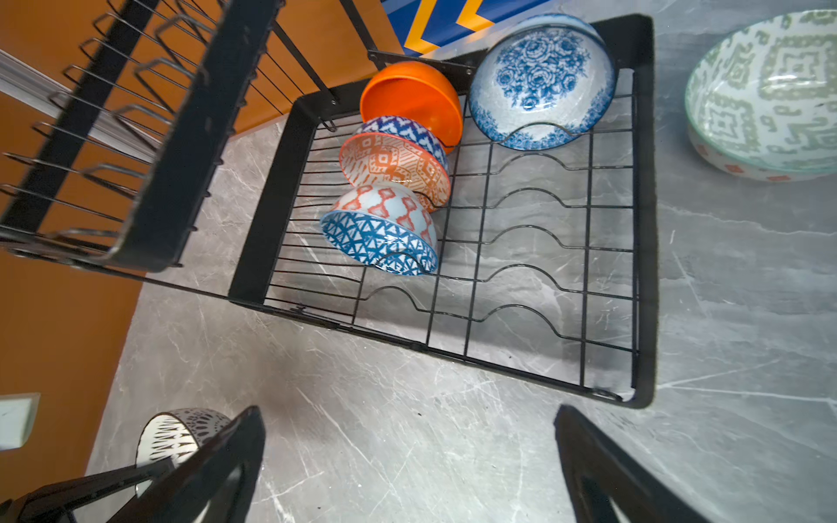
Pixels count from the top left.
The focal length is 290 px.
Cam-frame fingertip up/down to face the plain orange bowl at (411,91) = Up.
Cam-frame fingertip up/down to face the blue-white floral bowl at (545,77) = Up.
end effector lateral offset to the blue-white floral bowl at (545,77) = 14cm to the right.
forward gap from the fingertips along the approach axis to the plain orange bowl at (411,91) = 29cm.
